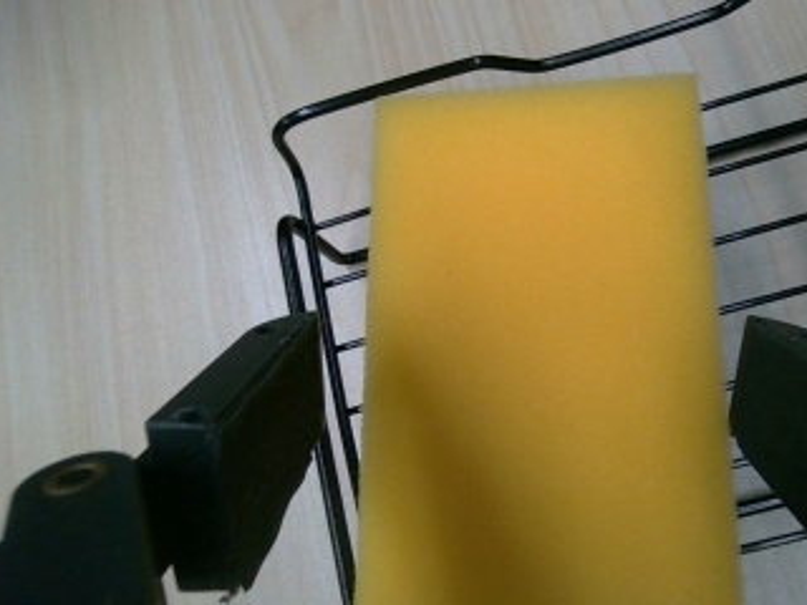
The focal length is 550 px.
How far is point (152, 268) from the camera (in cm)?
19.7
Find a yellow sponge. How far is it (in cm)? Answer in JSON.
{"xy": [551, 497], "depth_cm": 9.7}
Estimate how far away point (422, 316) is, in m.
0.107
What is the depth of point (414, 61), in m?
0.197
